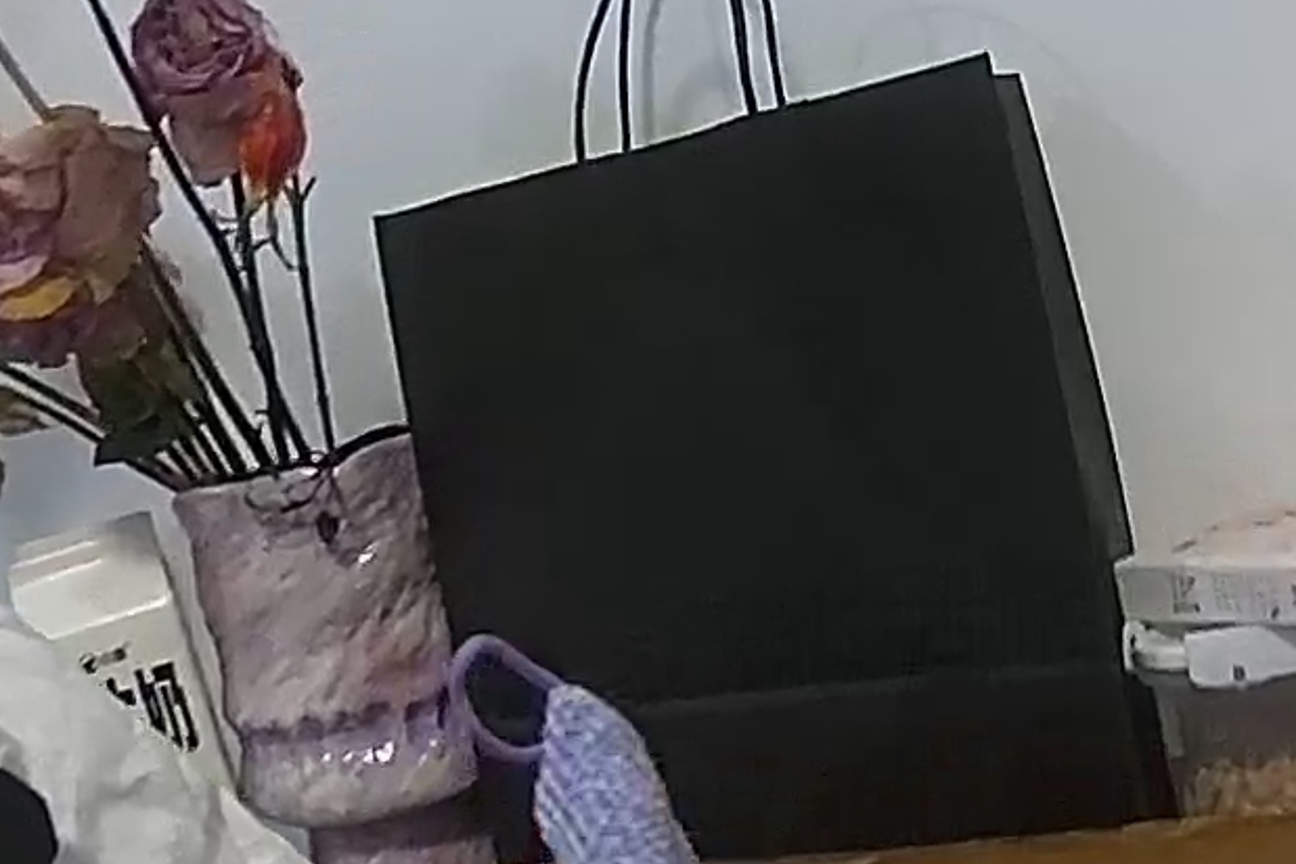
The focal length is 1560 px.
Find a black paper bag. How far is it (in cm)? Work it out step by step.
Position in the image: (754, 402)
Edges: (693, 134), (849, 845)
Apparent size = sqrt((849 - 693)^2 + (845 - 134)^2) = 728 px
True size ≈ 25.9 cm
Distance from the camera = focal length * true size / apparent size = 1560 * 25.9 / 728 = 55.5 cm
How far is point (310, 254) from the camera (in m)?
0.724
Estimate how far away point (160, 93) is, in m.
0.510
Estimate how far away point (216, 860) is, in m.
0.211
